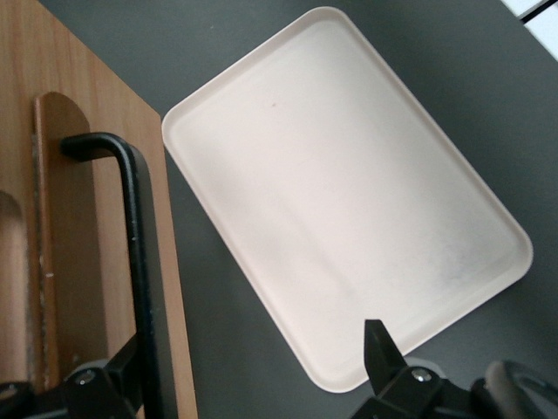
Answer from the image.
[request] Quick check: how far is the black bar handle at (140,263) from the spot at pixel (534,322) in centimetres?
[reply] ~38.4 cm
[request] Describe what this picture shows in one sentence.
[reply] An empty white tray with rounded corners lies on a dark grey surface beside a wooden object with a black bar handle, with black gripper parts visible along the bottom edge.
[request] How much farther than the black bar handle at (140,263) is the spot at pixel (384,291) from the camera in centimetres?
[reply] ~23.4 cm
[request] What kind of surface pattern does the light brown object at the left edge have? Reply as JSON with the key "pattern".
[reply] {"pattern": "wood grain"}
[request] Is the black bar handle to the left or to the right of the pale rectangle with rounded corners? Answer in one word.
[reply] Left
